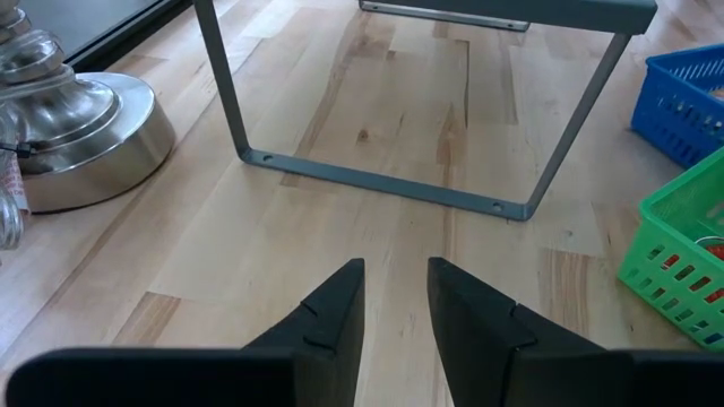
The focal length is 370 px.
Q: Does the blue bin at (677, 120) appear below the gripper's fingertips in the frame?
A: no
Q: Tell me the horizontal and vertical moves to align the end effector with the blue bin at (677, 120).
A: 8.8 inches right and 0.9 inches up
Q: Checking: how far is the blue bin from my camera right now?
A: 10.7 inches
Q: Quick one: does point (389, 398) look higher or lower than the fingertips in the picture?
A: lower
